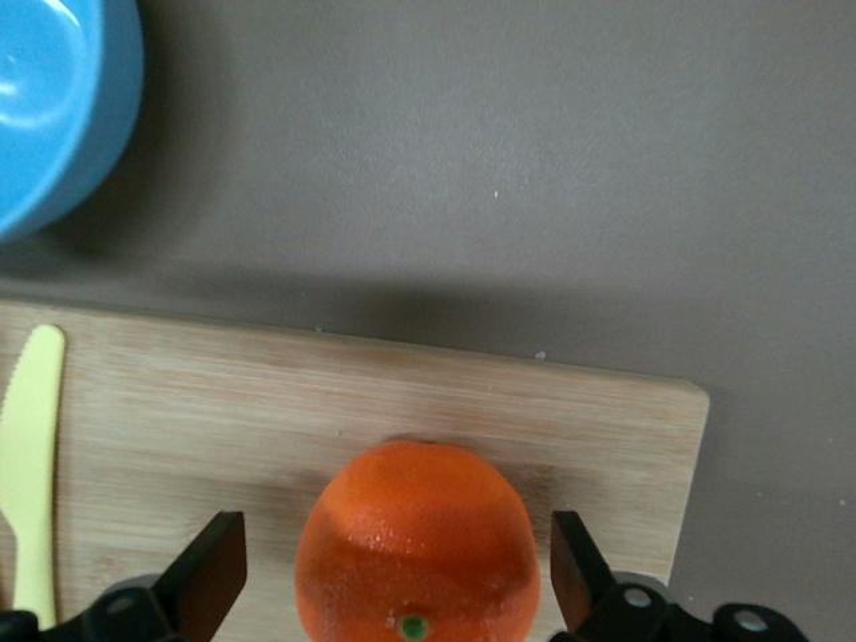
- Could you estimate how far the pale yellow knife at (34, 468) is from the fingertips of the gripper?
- 13.8 cm
